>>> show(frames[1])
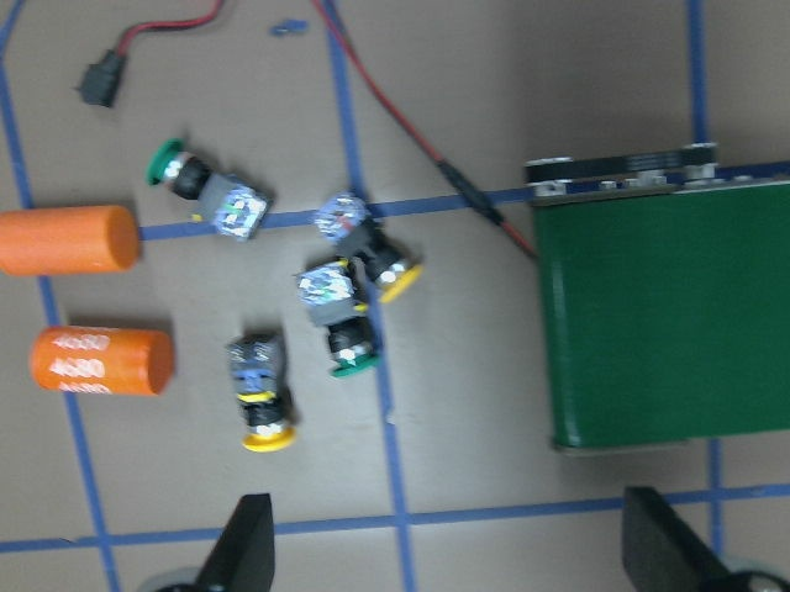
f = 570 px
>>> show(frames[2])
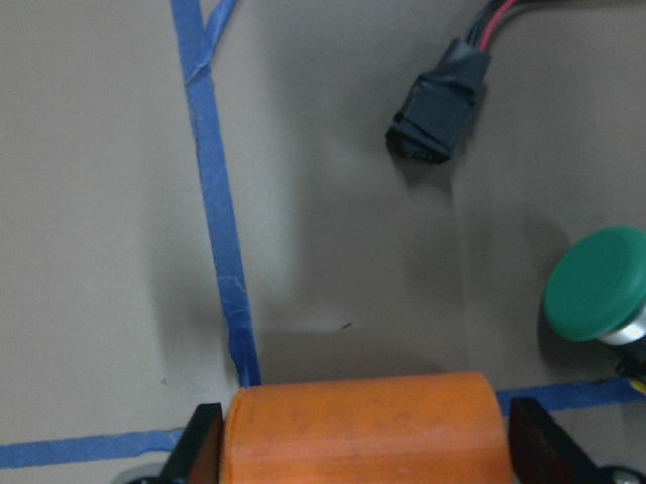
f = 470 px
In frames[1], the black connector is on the left.
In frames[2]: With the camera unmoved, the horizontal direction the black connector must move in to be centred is left.
